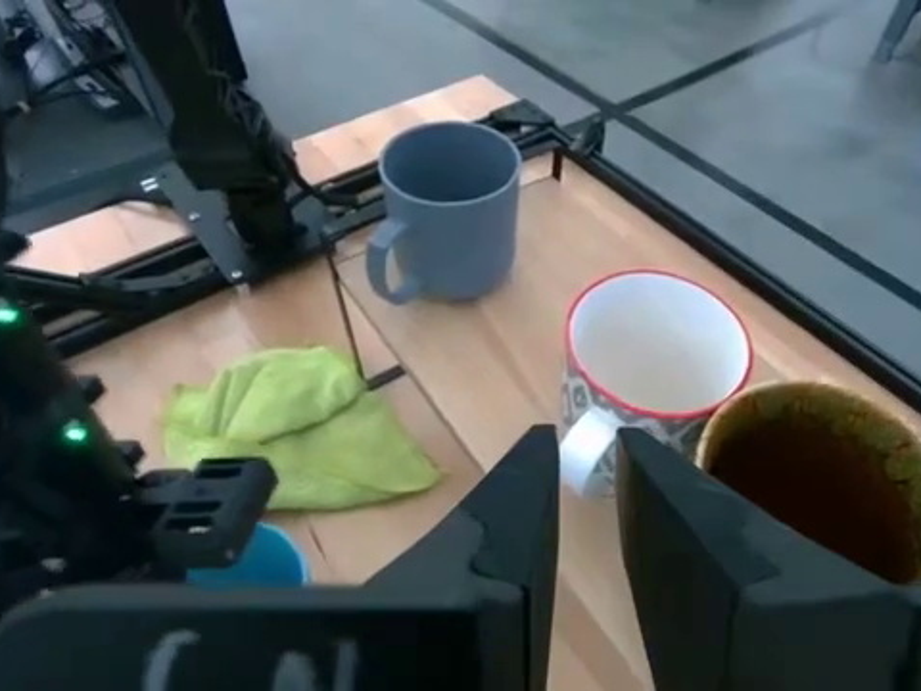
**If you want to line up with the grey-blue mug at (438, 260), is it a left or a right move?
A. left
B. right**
A. left

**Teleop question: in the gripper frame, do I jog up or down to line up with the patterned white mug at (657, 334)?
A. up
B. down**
B. down

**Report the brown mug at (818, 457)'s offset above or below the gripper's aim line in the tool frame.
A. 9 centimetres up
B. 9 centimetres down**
B. 9 centimetres down

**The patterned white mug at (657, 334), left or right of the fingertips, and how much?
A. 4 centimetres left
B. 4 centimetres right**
B. 4 centimetres right

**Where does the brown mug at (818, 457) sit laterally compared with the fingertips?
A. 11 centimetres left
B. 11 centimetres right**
B. 11 centimetres right

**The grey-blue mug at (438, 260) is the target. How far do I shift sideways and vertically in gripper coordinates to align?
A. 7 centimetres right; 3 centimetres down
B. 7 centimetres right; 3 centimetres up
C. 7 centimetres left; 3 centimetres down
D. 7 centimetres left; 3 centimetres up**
C. 7 centimetres left; 3 centimetres down

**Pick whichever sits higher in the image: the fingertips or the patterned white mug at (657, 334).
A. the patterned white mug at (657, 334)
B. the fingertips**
A. the patterned white mug at (657, 334)

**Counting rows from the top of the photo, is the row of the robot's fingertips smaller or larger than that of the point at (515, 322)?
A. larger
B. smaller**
A. larger

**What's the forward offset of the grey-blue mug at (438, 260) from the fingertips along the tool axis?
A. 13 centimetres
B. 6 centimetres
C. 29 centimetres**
C. 29 centimetres

